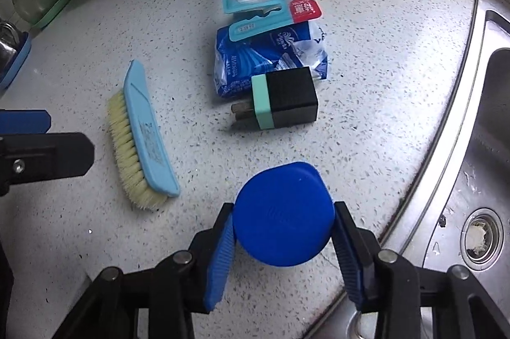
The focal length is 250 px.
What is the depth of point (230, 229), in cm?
10.3
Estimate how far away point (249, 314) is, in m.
0.132
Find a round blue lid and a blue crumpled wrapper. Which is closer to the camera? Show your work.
Round blue lid: at (283, 214), depth ≈ 10.5 cm
Blue crumpled wrapper: at (270, 59), depth ≈ 17.4 cm
Comparison: 10.5 < 17.4
Answer: round blue lid
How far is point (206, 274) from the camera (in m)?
0.071
